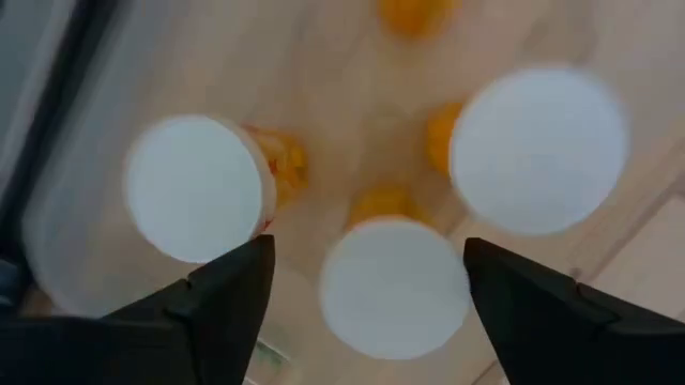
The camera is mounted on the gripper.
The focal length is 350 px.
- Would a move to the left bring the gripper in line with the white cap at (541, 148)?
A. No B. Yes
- A
